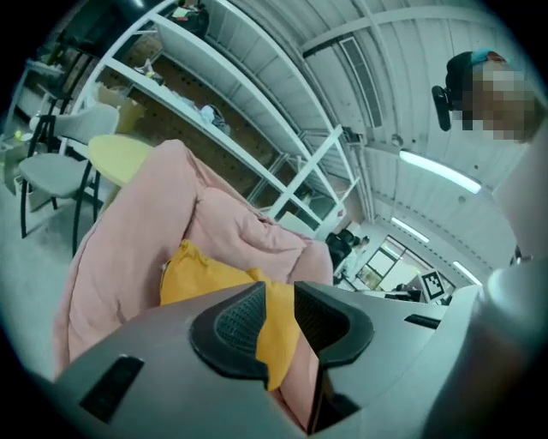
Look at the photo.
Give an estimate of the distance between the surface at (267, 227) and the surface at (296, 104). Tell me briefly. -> Roughly 155 centimetres in a straight line.
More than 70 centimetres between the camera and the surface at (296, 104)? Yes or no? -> Yes.
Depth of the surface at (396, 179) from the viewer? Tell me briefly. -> Estimated at 224 centimetres.
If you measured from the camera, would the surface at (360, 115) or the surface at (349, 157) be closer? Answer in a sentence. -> It's the surface at (360, 115).
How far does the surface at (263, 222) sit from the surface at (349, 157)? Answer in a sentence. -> I get 280 centimetres.
